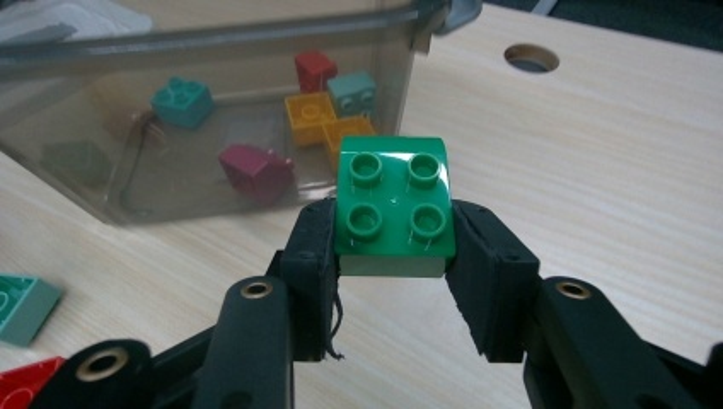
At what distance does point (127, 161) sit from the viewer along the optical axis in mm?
186

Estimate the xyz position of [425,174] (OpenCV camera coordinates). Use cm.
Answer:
(1.9, -0.9, 10.9)

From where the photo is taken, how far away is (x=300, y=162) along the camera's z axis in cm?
20.8

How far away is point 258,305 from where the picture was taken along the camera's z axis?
0.210 feet

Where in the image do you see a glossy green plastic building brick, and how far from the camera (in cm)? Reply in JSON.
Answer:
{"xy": [393, 207], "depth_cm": 10.0}

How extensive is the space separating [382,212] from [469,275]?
1.09 inches

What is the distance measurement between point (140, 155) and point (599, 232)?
26.6cm

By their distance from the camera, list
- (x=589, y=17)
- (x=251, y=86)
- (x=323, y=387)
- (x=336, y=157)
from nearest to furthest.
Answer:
(x=251, y=86)
(x=323, y=387)
(x=336, y=157)
(x=589, y=17)

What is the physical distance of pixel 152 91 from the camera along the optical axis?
151 mm

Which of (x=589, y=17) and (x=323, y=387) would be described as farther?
(x=589, y=17)

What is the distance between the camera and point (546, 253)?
0.222 m

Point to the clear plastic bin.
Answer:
(256,51)

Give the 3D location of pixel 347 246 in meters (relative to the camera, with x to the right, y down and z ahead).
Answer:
(-0.004, 0.011, 0.095)

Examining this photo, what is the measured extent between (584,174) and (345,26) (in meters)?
0.209

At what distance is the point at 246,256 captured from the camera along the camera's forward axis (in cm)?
22.5

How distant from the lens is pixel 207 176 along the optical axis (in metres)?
0.205

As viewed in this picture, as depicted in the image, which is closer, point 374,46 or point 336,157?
point 374,46

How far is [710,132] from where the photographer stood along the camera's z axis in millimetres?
282

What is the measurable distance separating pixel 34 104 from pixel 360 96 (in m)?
0.135
